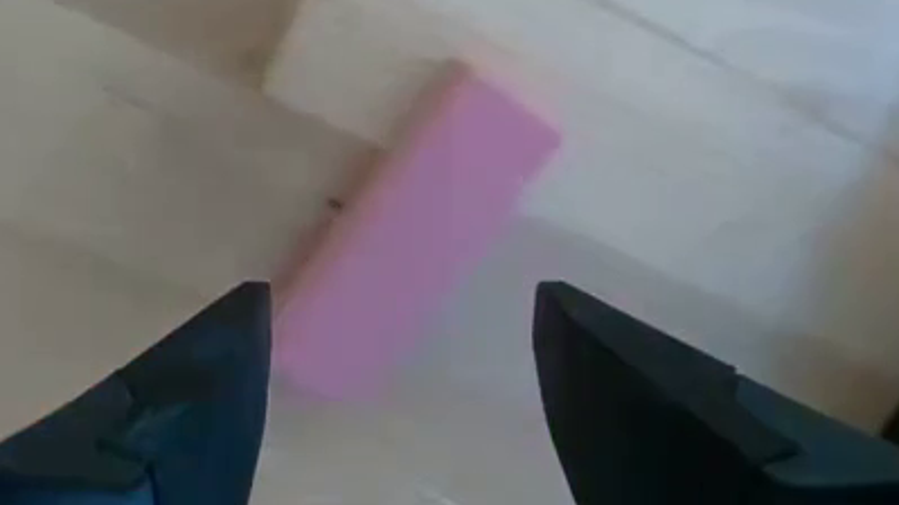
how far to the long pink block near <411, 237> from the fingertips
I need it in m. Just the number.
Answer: 0.063
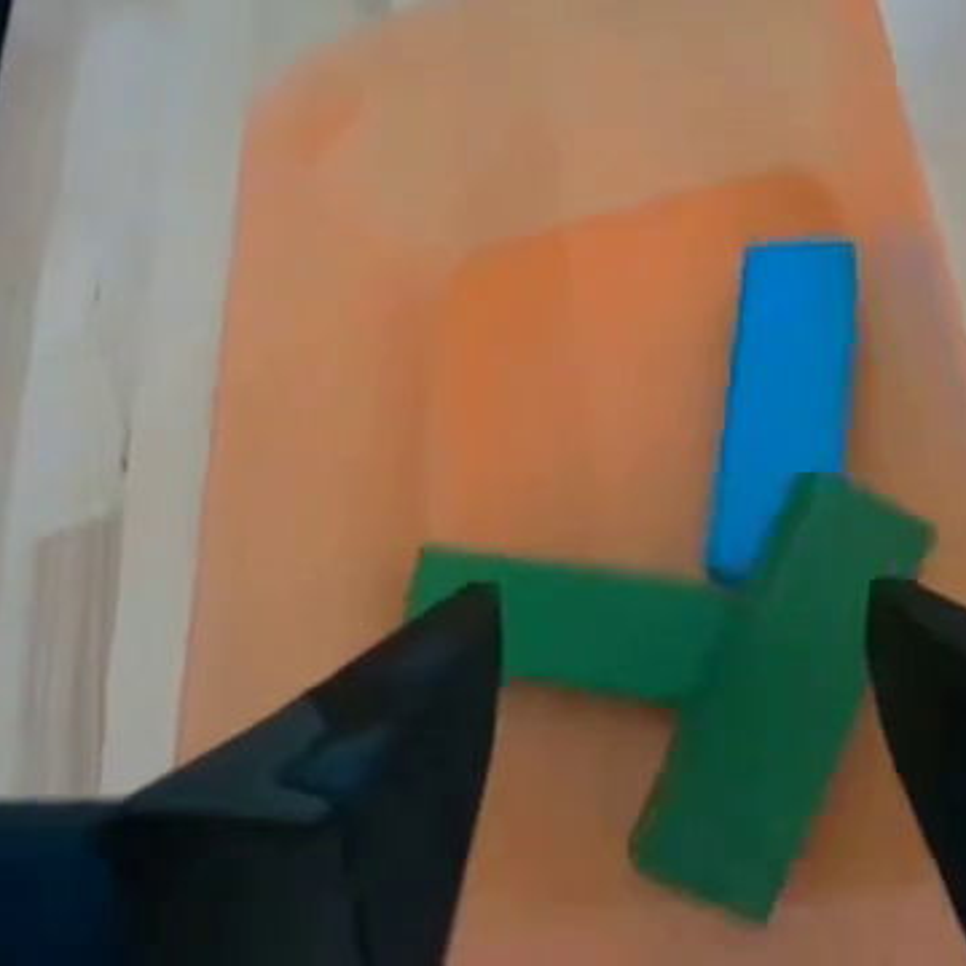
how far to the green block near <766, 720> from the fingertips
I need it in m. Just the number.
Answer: 0.056
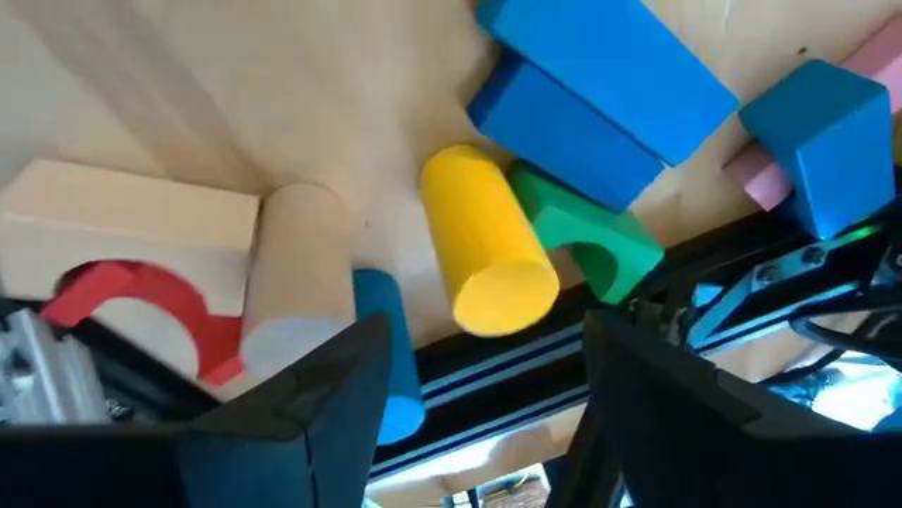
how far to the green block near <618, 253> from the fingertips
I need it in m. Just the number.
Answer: 0.083
